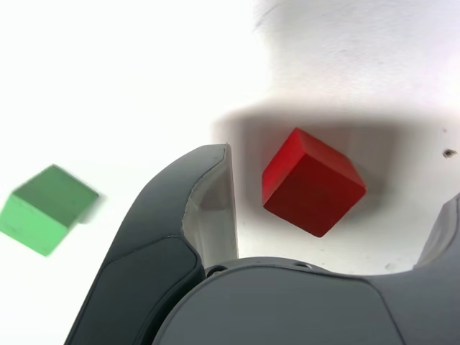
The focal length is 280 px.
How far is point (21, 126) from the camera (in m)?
0.19
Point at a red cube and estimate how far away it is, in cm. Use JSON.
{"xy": [312, 185], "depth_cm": 14.4}
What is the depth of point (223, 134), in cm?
17.9
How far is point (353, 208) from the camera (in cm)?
19.5
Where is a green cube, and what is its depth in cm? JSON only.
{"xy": [42, 210], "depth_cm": 17.8}
